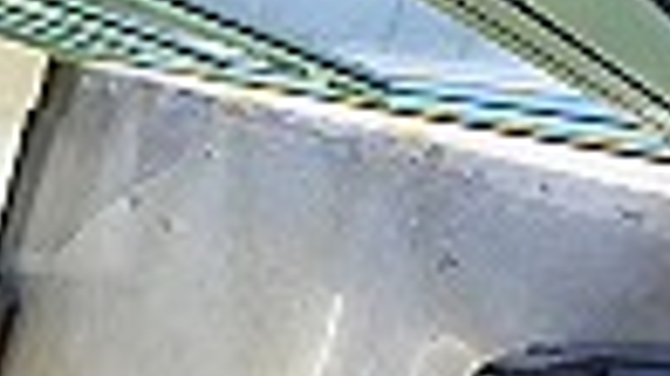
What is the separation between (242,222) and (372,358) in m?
0.806

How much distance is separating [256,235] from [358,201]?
506mm

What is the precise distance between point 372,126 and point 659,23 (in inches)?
49.03

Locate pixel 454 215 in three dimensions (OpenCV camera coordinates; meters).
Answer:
(0.290, 0.066, 1.478)

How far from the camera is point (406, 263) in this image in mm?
1564

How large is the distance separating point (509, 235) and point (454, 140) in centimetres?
30.1

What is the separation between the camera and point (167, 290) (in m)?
2.526

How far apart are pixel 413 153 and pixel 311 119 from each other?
0.496m

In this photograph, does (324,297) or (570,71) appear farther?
(324,297)

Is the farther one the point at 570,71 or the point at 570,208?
the point at 570,208

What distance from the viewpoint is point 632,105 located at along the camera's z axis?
2.655 feet

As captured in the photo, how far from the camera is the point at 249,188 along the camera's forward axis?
2.213 metres

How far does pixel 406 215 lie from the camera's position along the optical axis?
1599 millimetres

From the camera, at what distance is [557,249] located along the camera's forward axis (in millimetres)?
1252

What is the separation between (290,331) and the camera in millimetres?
1871

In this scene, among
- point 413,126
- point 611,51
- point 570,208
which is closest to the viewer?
point 611,51

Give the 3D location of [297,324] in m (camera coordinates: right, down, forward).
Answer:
(-0.108, 0.403, 1.847)

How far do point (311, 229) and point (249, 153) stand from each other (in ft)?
1.631

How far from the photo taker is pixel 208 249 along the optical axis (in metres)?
2.345

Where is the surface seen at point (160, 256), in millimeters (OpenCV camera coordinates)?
(-716, 282, 2629)

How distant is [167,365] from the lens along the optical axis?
239.6 centimetres

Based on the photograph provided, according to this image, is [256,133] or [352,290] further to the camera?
[256,133]

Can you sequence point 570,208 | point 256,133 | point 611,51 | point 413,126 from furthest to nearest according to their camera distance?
point 256,133 > point 413,126 > point 570,208 > point 611,51
